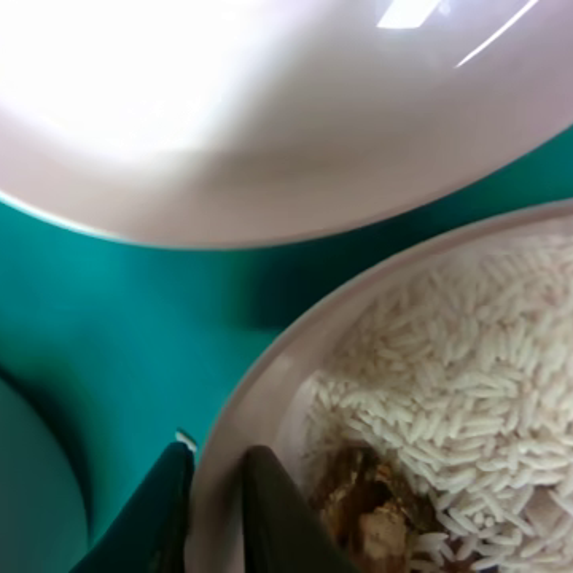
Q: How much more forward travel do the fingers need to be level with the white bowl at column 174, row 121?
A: Approx. 40 mm.
